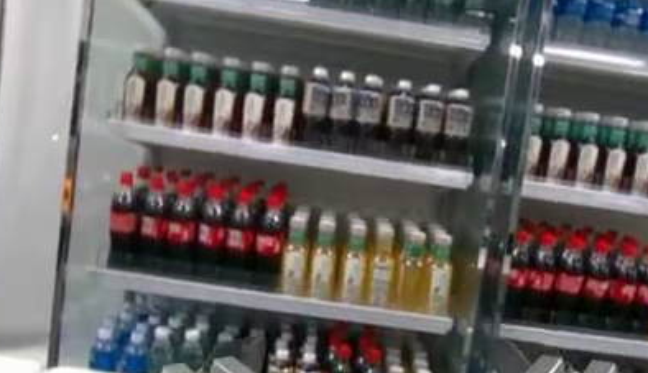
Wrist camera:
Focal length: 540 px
Guess how far the surface at 185,161 is from the lens. Answer: 1.63 m.
Give me the direct distance from the surface at 387,7 to the surface at 185,161. Answer: 0.73 m.
depth from camera for the surface at 601,13 Answer: 1.37 m.
Distance, the surface at 157,334 to the surface at 138,278? Answer: 0.15 m.
